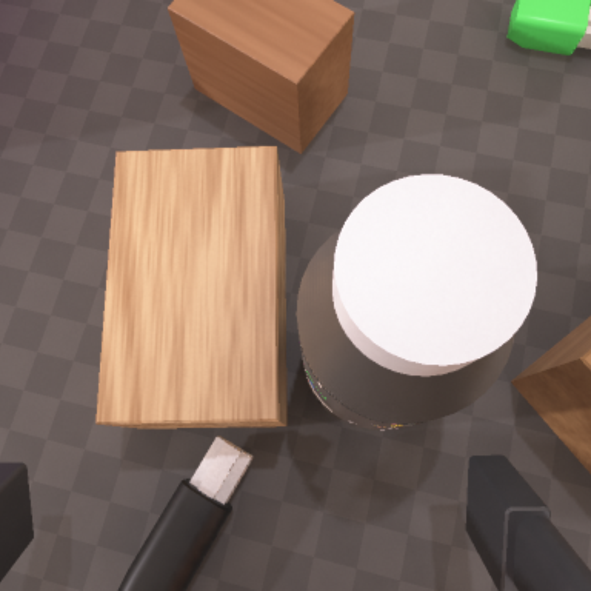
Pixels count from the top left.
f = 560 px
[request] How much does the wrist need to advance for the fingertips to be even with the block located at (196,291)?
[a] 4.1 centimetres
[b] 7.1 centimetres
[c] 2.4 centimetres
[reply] c
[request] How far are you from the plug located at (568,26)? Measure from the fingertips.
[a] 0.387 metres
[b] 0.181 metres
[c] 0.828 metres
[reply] b
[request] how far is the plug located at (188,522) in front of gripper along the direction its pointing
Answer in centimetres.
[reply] 2.1 centimetres
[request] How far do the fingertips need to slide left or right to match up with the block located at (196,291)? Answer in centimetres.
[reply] left by 1.5 centimetres
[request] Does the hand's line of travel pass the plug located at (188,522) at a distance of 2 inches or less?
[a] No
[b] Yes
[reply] b
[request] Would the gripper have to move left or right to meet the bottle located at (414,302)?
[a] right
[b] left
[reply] a
